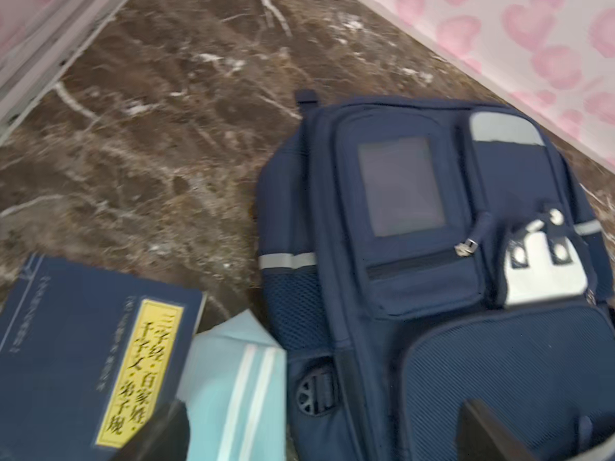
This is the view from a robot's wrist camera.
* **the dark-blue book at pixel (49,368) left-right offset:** 0.186 m to the left
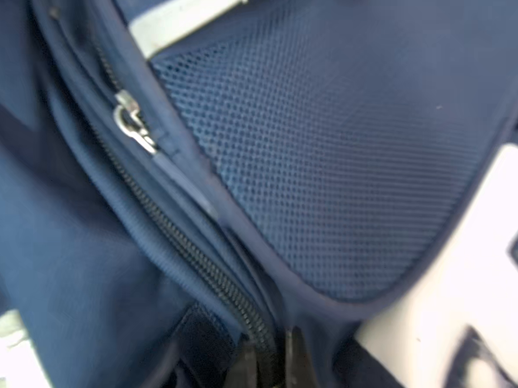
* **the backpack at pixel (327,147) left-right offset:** 0.018 m to the right
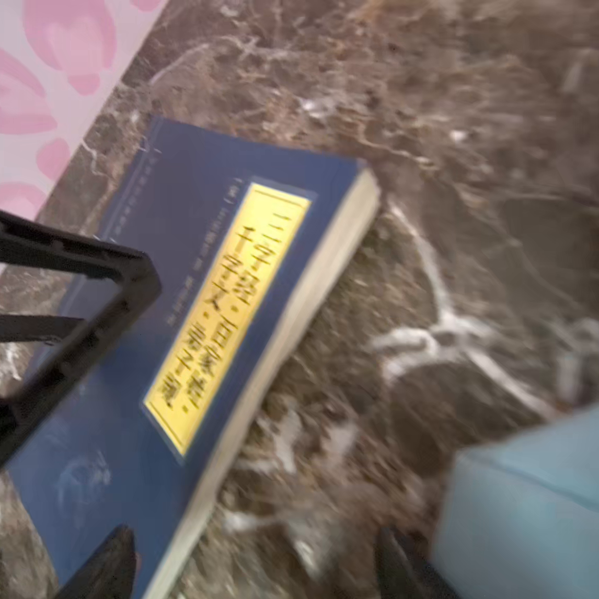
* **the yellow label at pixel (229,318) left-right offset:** 0.008 m to the left
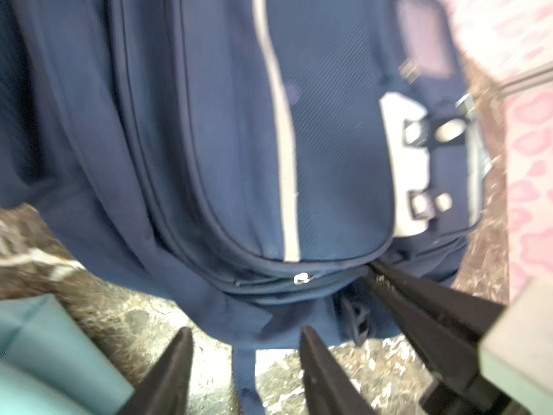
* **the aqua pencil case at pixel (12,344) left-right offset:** 0.121 m to the left
